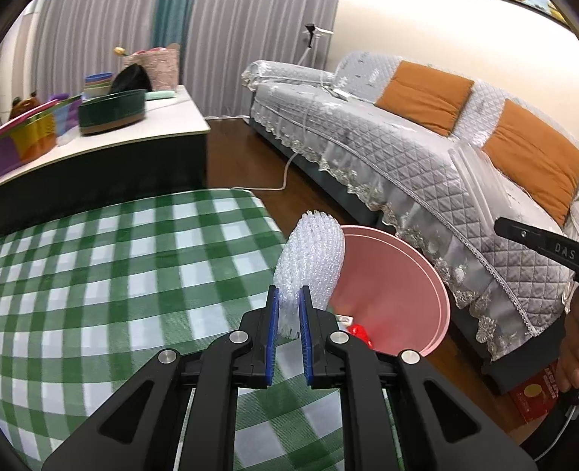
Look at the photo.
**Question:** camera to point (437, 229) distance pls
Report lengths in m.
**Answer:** 0.520 m.

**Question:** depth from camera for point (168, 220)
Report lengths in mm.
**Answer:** 278 mm.

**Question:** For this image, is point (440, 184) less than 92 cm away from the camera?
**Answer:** Yep.

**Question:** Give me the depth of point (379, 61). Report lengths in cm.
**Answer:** 120.7 cm.

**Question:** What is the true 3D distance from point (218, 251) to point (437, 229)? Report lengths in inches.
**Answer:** 21.2 in.

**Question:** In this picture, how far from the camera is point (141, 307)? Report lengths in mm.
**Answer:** 180 mm.

